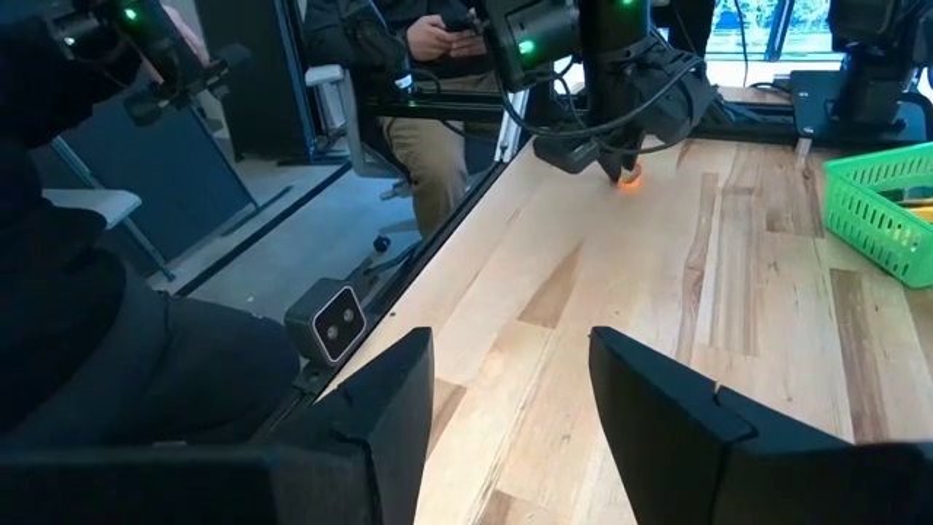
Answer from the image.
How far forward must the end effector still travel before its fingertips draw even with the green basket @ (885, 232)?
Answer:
237 millimetres.
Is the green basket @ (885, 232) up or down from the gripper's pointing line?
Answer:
Down.
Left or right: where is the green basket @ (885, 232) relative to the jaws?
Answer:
Right.
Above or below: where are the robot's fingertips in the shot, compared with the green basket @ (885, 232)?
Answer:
Below.
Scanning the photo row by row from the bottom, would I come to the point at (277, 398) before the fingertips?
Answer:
Yes.
